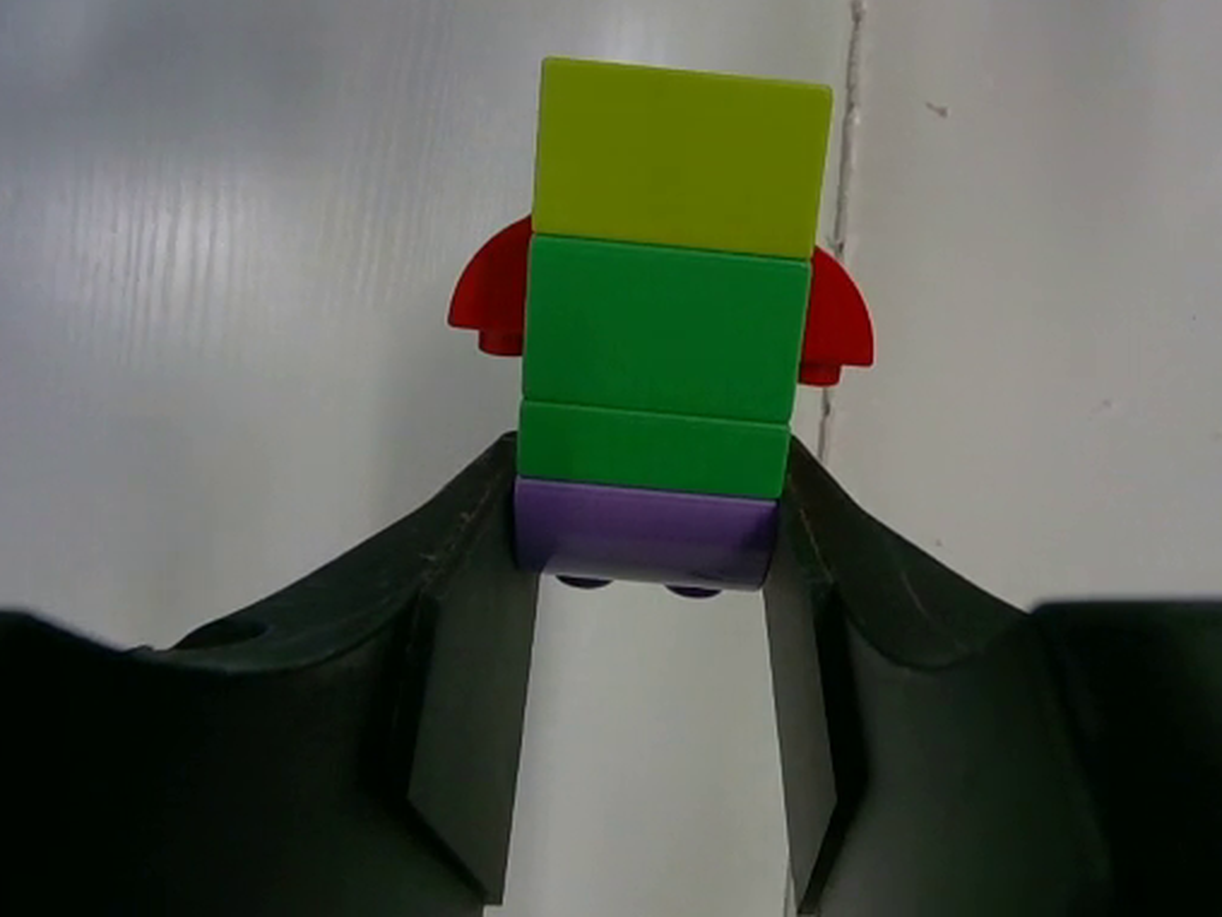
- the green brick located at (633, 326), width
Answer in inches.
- 0.8 inches
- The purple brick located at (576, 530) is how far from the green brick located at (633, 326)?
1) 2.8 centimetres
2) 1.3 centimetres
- 1)
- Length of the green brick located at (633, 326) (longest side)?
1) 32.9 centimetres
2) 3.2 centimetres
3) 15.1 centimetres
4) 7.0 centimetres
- 2)
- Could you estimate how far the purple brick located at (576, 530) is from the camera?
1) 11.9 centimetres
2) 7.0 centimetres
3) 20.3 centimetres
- 1)
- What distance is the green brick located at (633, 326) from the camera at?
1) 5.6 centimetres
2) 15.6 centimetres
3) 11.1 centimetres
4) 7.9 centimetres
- 3)
